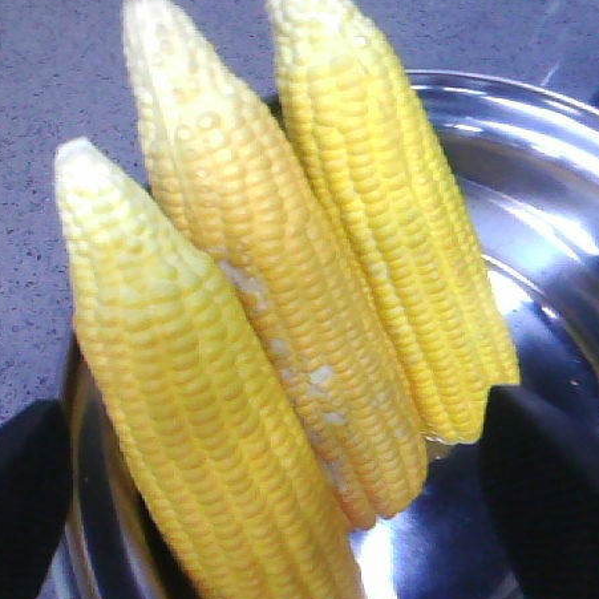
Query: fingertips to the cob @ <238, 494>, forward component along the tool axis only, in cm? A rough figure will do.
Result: 3 centimetres
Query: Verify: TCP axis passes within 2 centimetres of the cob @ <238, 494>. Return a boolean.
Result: false
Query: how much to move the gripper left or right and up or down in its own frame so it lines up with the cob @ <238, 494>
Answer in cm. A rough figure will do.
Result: left 1 centimetre; down 4 centimetres
